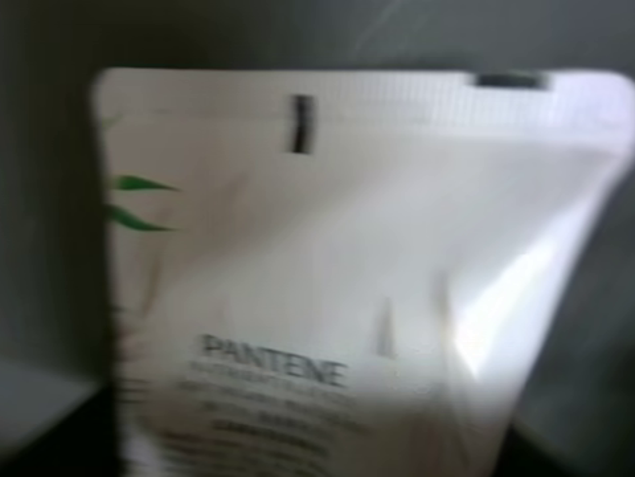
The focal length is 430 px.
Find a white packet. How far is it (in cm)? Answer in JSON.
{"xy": [340, 272], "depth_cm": 7.6}
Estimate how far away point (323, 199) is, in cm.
7.6
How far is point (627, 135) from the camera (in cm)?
7.5
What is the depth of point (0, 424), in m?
0.102
